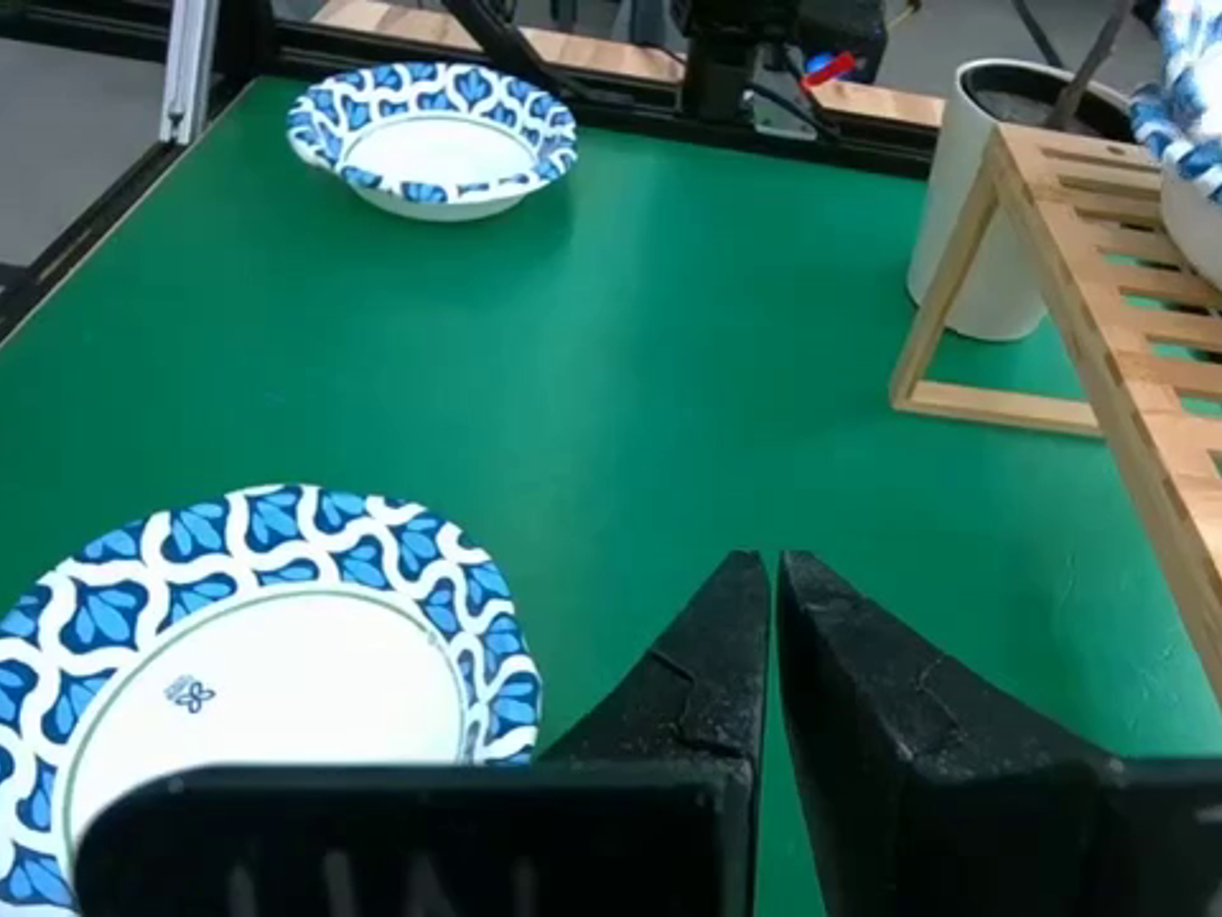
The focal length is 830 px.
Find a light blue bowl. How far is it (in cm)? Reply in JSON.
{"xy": [439, 136], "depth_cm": 60.3}
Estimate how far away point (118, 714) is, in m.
0.28
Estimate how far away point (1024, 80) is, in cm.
53.1
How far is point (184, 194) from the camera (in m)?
0.52
